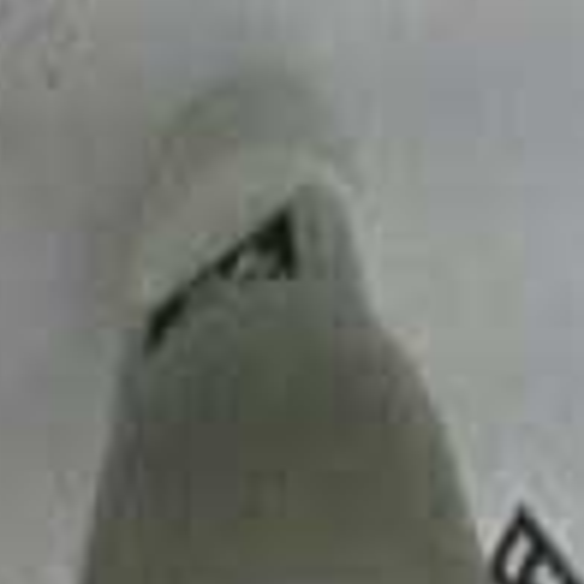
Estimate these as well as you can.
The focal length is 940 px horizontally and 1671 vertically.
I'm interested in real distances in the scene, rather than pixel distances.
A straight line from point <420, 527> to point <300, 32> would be 9.2 cm long.
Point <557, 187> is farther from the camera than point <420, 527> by 9.4 cm.
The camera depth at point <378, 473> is 7.7 cm.
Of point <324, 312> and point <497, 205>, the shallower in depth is point <324, 312>.
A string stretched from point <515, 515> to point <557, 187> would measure 3.6 cm.
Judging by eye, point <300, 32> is 15.9 cm from the camera.
